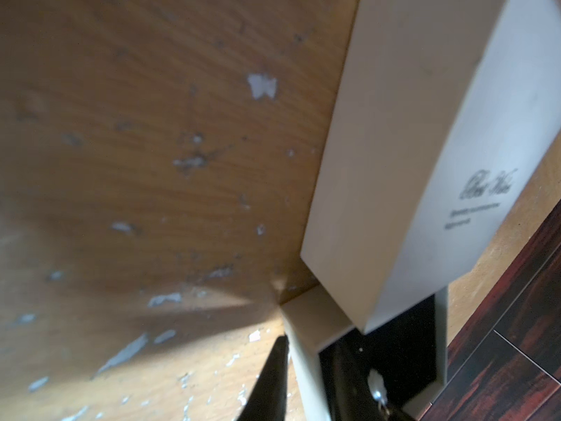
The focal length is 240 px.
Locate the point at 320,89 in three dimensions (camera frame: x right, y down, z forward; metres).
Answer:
(0.012, -0.032, 0.065)

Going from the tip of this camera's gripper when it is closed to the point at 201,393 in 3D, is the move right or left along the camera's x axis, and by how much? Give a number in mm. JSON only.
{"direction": "left", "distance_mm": 43}

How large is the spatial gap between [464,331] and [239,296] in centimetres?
59.9

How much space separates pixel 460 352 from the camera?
1.556ft

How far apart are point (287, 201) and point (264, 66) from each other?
37 mm

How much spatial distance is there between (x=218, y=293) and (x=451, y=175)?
7.7 cm

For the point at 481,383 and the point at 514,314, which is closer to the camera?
the point at 514,314

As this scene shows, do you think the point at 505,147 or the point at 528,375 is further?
the point at 528,375

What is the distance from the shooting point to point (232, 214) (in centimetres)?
7.1

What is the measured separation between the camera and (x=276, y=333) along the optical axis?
0.372 feet

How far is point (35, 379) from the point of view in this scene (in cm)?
6.7

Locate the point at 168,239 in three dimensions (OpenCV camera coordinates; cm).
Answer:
(-2.9, 0.7, 6.5)

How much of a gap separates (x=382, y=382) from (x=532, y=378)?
1.766 feet

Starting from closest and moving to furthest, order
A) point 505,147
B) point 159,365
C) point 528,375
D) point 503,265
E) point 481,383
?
point 505,147, point 159,365, point 503,265, point 528,375, point 481,383

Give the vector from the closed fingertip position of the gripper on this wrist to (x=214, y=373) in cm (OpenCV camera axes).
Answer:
(-3.7, 1.5, 0.9)

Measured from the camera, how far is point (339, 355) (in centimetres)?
8.3

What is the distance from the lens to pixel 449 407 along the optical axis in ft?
1.595

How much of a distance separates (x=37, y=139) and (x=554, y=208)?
63.0cm

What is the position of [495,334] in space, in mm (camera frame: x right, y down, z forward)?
(428, 231, 432)

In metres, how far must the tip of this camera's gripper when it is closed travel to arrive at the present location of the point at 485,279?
0.378

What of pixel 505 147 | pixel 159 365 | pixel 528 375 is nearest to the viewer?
pixel 505 147

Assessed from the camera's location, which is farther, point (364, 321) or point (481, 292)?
point (481, 292)

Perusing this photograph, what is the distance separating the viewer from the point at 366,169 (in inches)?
2.42

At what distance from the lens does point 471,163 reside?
5.4 centimetres

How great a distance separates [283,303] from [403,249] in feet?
0.208

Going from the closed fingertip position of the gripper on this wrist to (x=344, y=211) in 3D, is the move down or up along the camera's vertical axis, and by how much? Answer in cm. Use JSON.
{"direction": "up", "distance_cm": 5.0}

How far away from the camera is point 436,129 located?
4.6 cm
